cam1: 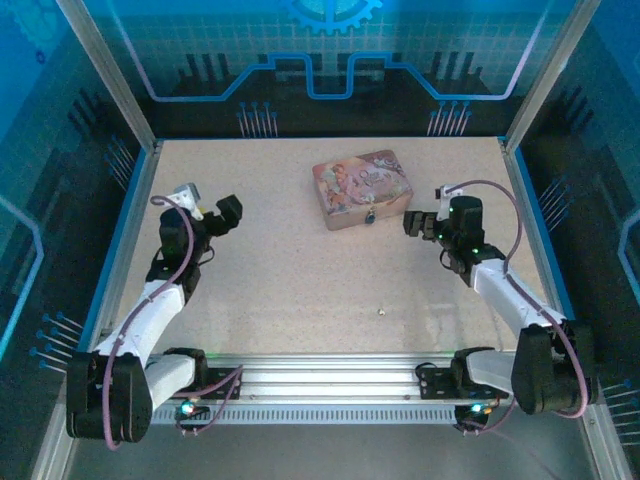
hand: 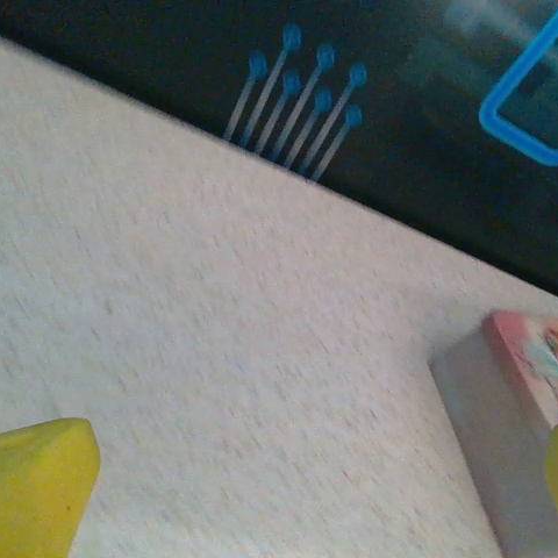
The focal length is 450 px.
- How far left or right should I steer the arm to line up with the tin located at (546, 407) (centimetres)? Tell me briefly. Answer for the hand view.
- Best guess: 16.5 cm to the right.
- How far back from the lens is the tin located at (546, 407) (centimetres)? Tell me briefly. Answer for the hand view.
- Looks like 32.6 cm.
